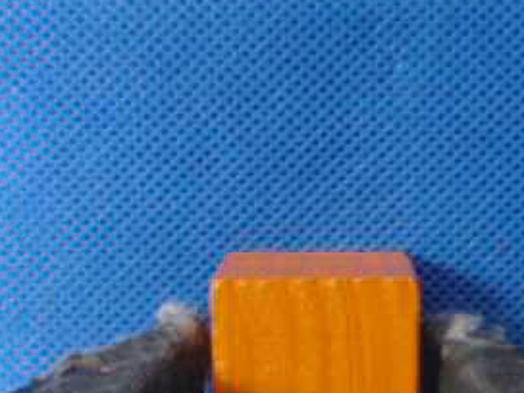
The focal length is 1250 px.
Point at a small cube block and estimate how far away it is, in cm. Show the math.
Pixel: (314, 366)
Endpoints: (212, 367), (420, 367)
Span in pixels = 420 - 212 = 208 px
Real span ~ 2.7 cm
Depth = focal length * real span / span in pixels = 1250 * 2.7 / 208 = 16.2 cm
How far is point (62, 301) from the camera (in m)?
0.171
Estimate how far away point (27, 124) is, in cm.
16.7
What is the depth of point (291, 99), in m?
0.168
